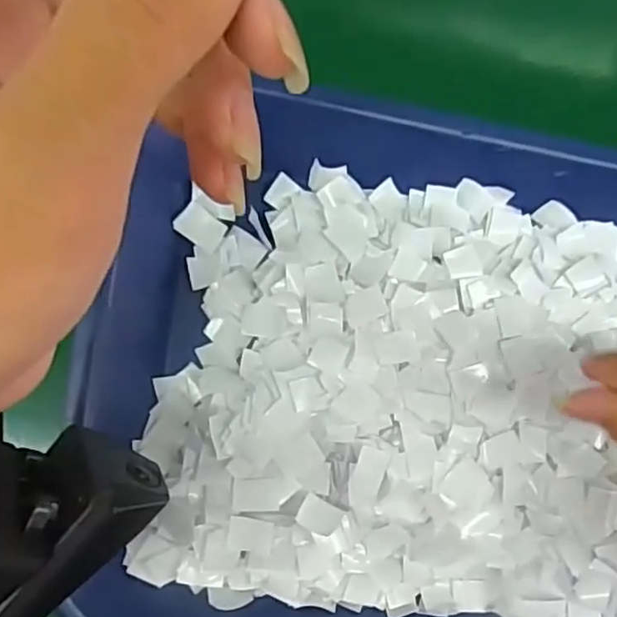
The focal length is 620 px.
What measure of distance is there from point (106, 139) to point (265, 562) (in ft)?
0.680

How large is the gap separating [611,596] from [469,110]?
0.716m

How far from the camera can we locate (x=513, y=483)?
0.895 ft

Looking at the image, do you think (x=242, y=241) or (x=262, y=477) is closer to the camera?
(x=262, y=477)

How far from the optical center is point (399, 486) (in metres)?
0.272

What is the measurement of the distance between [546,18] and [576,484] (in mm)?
670

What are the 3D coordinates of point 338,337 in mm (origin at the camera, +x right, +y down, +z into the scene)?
(15, 15, 291)

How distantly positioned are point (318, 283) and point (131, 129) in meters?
0.187

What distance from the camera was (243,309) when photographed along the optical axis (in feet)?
1.005

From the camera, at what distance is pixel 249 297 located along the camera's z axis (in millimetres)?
308

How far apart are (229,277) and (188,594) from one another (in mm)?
147

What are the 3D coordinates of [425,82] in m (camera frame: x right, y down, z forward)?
(0.162, -0.284, 0.881)

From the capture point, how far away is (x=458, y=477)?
0.893ft

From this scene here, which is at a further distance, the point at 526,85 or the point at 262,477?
the point at 526,85

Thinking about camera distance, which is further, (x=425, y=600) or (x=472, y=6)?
(x=472, y=6)

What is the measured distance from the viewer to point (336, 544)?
27.1 centimetres

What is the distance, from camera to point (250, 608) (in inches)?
10.50

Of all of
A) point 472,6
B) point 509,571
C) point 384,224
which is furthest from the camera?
point 472,6

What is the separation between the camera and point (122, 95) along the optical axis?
0.378 ft

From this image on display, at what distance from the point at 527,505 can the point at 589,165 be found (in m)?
0.163

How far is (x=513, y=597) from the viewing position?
0.260 metres

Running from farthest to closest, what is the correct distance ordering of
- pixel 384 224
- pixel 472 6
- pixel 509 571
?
pixel 472 6, pixel 384 224, pixel 509 571

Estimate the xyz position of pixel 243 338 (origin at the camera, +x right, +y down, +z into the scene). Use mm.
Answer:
(-29, 17, 305)
